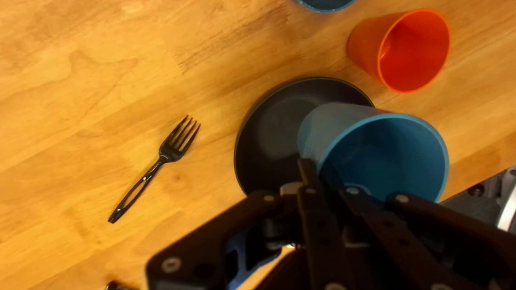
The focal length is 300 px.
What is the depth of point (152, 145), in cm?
35.8
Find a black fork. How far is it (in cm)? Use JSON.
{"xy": [155, 169], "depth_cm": 36.6}
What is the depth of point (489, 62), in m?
0.399
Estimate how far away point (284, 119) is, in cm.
36.9
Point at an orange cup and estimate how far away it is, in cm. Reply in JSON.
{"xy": [415, 52], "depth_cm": 32.0}
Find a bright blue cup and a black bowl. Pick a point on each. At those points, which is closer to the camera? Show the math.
Bright blue cup: pixel (387, 161), depth: about 21.7 cm
Black bowl: pixel (266, 132), depth: about 37.2 cm
Compare the depths: 21.7 < 37.2
Closer: bright blue cup
